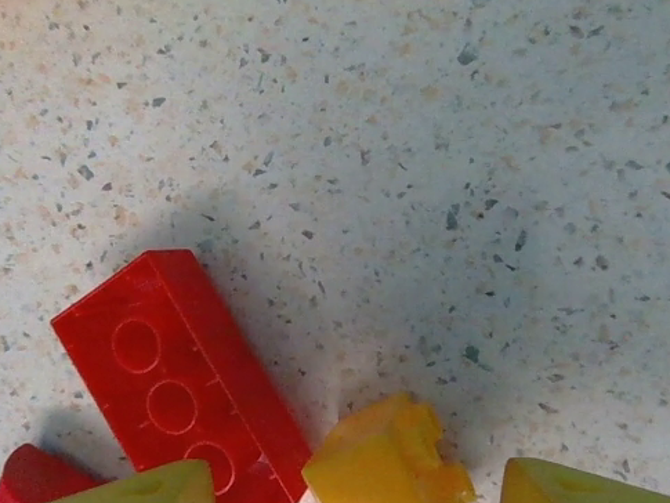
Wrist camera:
The point at (138, 231) vs the point at (620, 348): is the first one nearer the camera? True or false?
Answer:
False
Who's closer to the camera, the point at (413, 481) or the red lego near (181, 377)?
Answer:
The point at (413, 481) sits closer.
Can you estimate how far the point at (355, 261) is from the red lego near (181, 377)?
Answer:
~4.8 centimetres
How far is the point at (376, 83) to the point at (507, 76)?
Answer:
3.0 centimetres or so.
